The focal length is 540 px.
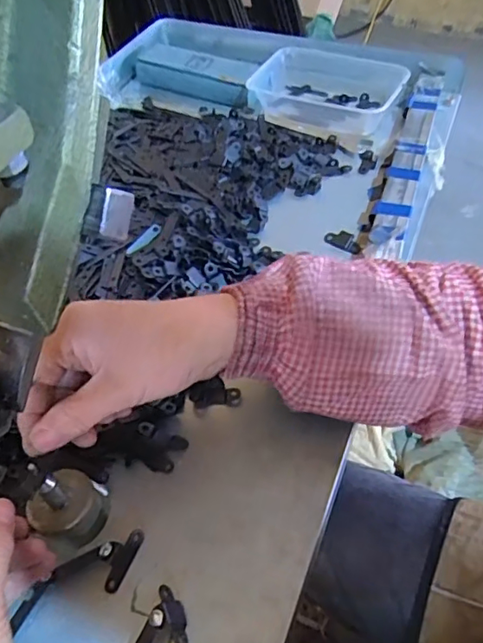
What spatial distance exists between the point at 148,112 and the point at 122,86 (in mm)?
62

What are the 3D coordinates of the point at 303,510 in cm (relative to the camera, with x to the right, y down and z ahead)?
(3.9, 11.7, 33.3)

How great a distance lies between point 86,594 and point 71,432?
9.5cm

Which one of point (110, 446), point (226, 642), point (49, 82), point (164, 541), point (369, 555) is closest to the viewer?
point (49, 82)

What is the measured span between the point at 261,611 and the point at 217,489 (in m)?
0.075

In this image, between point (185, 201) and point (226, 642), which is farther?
point (185, 201)

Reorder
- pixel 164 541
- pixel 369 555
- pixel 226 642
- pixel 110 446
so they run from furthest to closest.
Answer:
1. pixel 369 555
2. pixel 110 446
3. pixel 164 541
4. pixel 226 642

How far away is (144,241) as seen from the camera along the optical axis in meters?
0.470

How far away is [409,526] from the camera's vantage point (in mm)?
500

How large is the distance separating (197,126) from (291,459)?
409 mm

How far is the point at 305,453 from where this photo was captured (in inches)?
14.21

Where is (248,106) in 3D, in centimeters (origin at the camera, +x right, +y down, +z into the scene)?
(0.9, -24.6, 63.4)

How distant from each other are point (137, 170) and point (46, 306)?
35.0cm

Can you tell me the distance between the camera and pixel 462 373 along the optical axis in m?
0.316

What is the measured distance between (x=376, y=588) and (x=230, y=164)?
0.432m

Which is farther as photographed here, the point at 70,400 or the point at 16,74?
the point at 70,400

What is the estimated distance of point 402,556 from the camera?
488mm

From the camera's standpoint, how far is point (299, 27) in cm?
175.4

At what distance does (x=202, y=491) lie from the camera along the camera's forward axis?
34.1 centimetres

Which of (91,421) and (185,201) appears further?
(185,201)

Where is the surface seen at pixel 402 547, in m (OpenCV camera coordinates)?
(0.149, 0.210, 0.491)

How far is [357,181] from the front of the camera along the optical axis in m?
0.548

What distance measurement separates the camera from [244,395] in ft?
1.272
